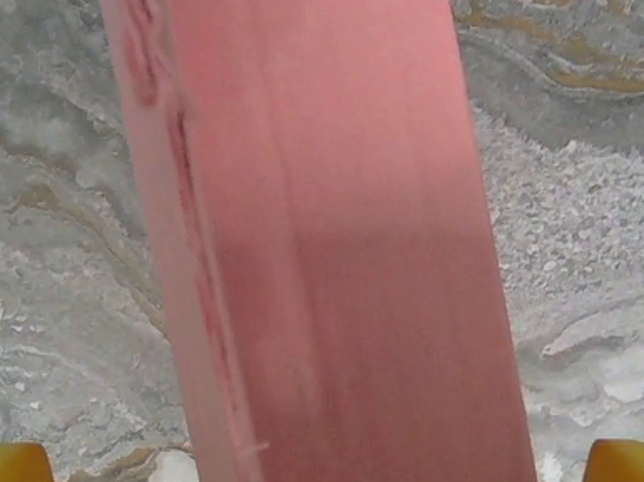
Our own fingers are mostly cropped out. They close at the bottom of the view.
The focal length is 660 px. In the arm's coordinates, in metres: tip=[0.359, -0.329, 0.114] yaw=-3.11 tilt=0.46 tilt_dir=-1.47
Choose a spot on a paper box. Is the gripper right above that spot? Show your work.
Paper box: pixel (332, 285)
Spot straight below the gripper: (315, 480)
Error right in the picture ≈ 0.002 m
Error up in the picture ≈ 0.028 m
Picture right, in the arm's axes = (cos(yaw), sin(yaw)) = (cos(-3.11), sin(-3.11)) = (-1.000, -0.032)
Picture up, in the arm's axes = (-sin(yaw), cos(yaw)) = (0.032, -1.000)
Move = error right · picture right + error up · picture up = 0.002 · (-1.000, -0.032) + 0.028 · (0.032, -1.000) = (-0.001, -0.028) m
New position = tip + move = (0.359, -0.329) + (-0.001, -0.028) = (0.358, -0.357) m
Distance to move = √((-0.001)² + (-0.028)²) = 0.028 m
Lined up (within 0.02 m)? 0.028 ≥ 0.02, so no
